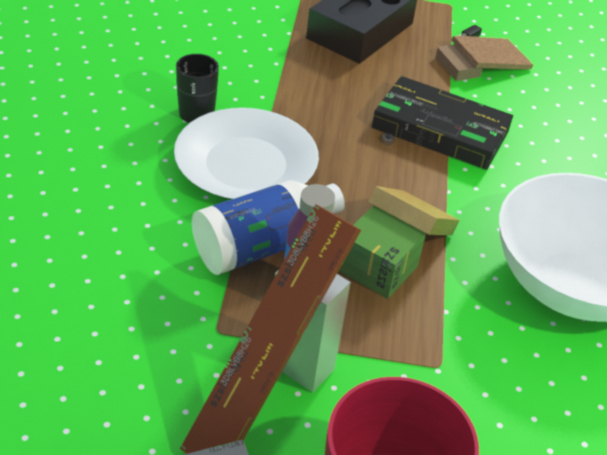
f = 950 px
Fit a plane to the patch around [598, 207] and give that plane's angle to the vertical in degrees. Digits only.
30
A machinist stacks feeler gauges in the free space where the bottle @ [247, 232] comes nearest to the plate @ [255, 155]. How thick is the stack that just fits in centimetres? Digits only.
0.9
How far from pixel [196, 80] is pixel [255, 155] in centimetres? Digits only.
10.4
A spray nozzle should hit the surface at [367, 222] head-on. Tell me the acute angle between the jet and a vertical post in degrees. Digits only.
0
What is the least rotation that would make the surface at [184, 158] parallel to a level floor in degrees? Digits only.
25
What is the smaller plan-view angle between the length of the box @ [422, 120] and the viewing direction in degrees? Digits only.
69
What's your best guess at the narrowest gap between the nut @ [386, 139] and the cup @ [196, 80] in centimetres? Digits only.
19.5
